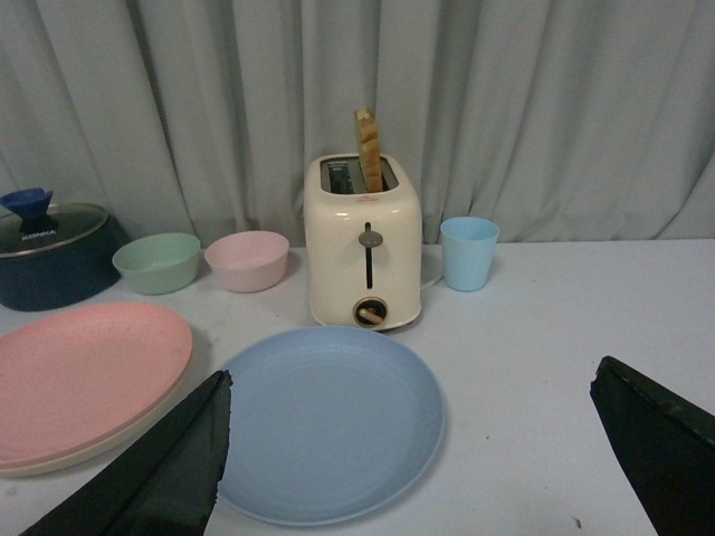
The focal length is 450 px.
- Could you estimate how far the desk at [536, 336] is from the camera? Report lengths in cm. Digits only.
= 52.3
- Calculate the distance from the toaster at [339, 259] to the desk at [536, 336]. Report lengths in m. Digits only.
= 0.253
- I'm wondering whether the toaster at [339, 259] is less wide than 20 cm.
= yes
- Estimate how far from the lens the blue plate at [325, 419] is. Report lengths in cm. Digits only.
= 41.5
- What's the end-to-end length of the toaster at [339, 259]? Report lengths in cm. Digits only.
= 18.4
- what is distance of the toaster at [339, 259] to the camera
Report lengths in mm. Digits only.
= 471
